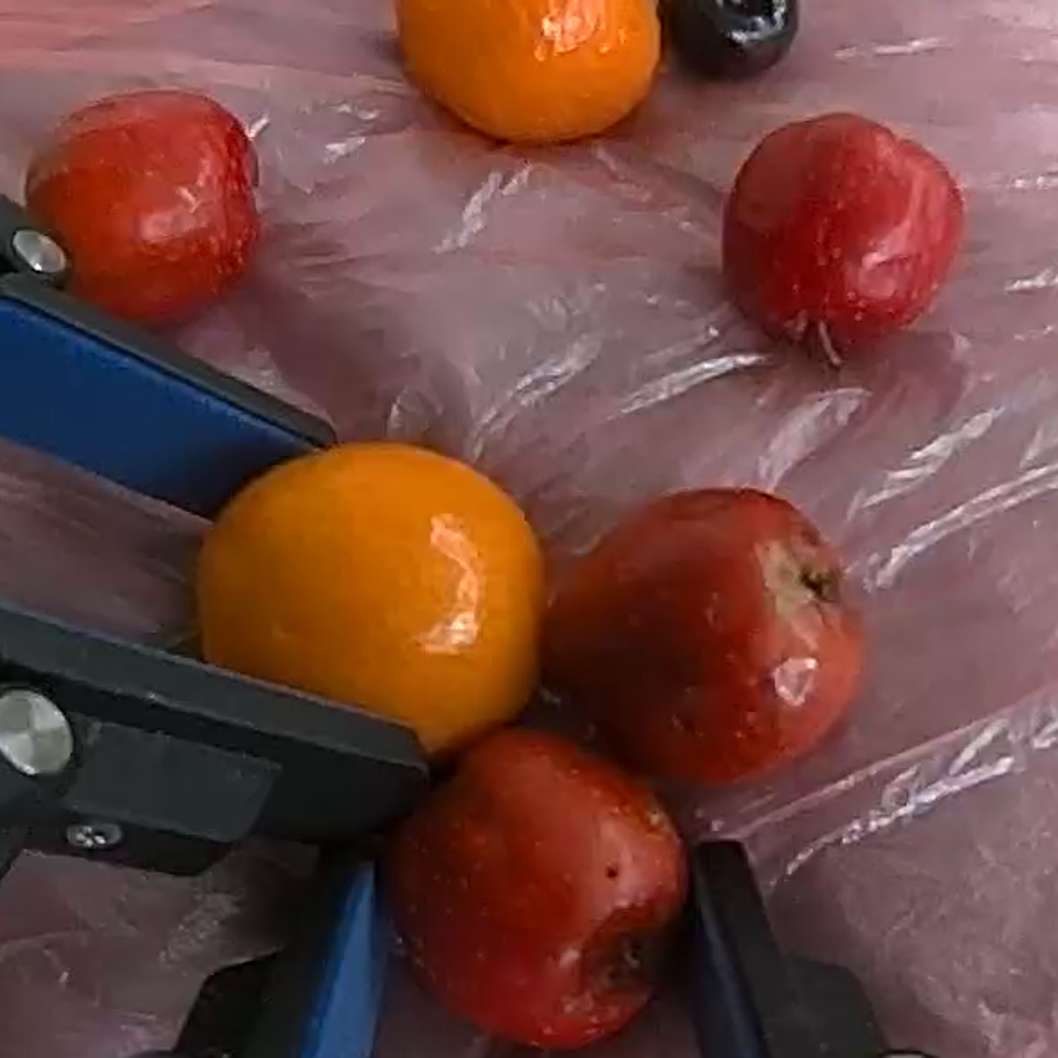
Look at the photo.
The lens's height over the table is 4.4 in.
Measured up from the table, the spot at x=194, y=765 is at 1.0 in.
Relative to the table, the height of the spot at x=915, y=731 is 0.0 in.
